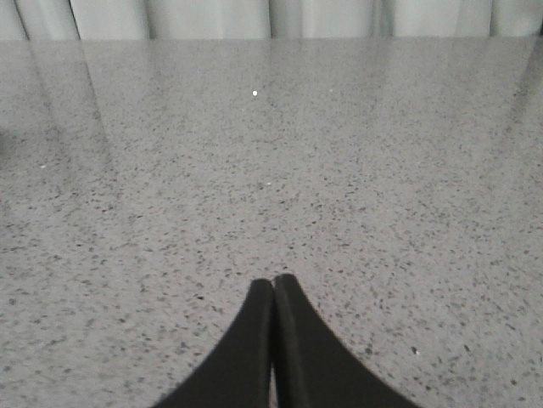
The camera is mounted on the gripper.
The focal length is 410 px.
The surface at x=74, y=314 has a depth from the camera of 18 centimeters.
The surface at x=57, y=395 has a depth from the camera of 15 centimeters.
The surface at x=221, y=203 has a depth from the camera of 25 centimeters.
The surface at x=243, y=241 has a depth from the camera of 22 centimeters.
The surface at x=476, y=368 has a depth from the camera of 16 centimeters.
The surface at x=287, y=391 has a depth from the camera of 7 centimeters.
